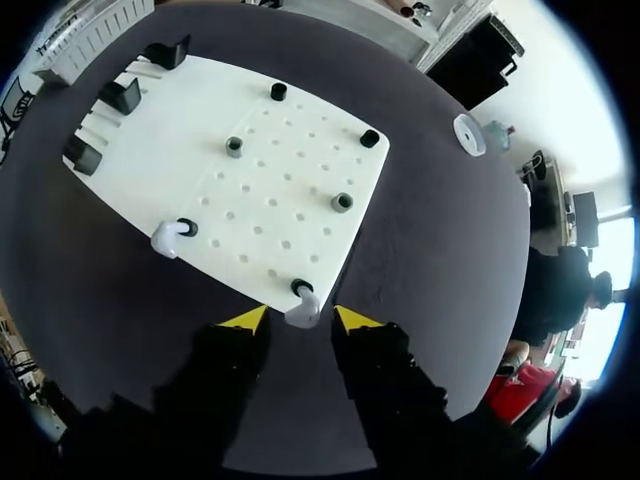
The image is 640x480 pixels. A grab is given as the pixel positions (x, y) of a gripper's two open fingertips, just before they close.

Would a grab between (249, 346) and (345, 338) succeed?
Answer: No

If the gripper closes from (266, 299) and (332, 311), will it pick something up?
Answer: Yes

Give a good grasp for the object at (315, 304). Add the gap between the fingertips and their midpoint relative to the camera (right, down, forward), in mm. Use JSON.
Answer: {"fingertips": [[270, 292], [331, 310]], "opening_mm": 41, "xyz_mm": [-3, 43, 127]}

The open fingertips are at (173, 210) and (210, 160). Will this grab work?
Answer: No

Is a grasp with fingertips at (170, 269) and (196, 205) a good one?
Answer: Yes

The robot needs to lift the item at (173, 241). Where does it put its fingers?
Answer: [[143, 222], [224, 257]]

